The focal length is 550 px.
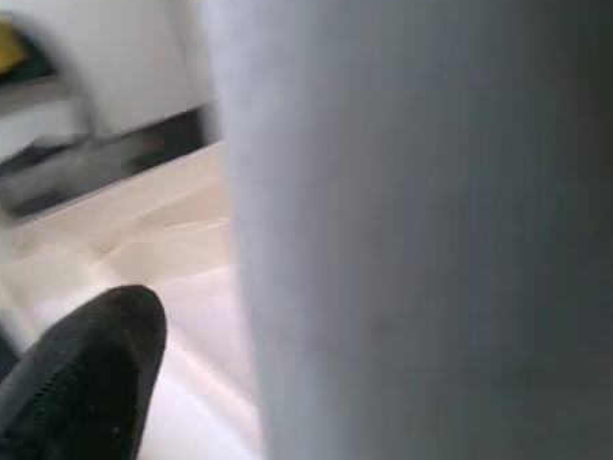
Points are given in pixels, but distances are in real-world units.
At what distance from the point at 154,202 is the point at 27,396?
334mm

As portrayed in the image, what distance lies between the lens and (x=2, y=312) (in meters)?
0.309

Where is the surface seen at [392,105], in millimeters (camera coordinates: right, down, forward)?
(12, -17, 76)

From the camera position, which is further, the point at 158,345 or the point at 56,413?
the point at 158,345

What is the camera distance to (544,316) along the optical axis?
50 millimetres

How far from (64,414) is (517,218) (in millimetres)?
56

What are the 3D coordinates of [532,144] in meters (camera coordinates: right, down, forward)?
(0.020, -0.007, 0.048)

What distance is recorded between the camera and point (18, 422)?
6.2 centimetres

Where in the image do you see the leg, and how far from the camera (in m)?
(460,256), 0.051 m

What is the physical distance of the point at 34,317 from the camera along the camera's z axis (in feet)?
0.999

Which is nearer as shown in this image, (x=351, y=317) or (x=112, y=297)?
(x=351, y=317)

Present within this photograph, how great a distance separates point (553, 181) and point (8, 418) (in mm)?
64

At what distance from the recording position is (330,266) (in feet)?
0.206

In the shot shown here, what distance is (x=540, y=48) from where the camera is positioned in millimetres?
48

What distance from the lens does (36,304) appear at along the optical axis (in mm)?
313

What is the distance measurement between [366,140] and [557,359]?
4.1cm

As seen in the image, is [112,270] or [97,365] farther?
[112,270]

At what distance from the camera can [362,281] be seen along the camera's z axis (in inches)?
2.37
